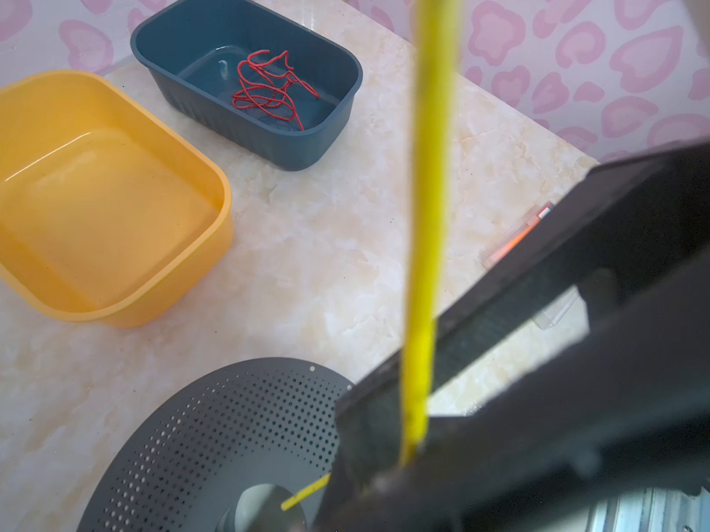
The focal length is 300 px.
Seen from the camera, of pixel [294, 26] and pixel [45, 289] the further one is pixel [294, 26].
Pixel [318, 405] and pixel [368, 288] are 0.137 meters apart.
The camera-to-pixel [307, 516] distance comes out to 0.184 meters.
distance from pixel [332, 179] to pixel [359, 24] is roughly 0.328 meters
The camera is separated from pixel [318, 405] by 0.208 meters.
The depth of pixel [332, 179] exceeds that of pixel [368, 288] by 0.052 meters.
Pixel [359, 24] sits 0.517 meters from the camera.
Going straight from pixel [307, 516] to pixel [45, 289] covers 0.262 meters.
